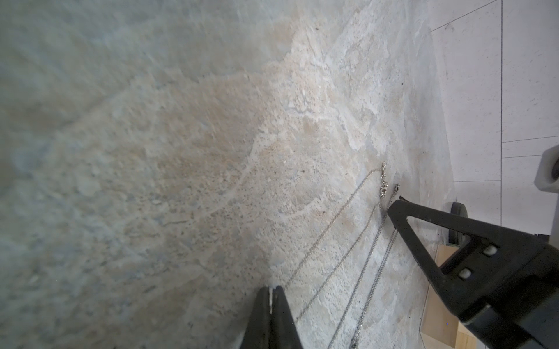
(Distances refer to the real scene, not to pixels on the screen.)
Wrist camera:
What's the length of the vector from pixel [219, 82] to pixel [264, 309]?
8.8 centimeters.
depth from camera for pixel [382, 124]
18.3 centimeters.
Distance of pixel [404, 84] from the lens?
21.8 centimeters.
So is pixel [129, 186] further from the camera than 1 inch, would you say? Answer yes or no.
Yes.
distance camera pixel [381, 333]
18.9 centimeters.
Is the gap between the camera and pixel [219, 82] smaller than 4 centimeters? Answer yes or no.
No.
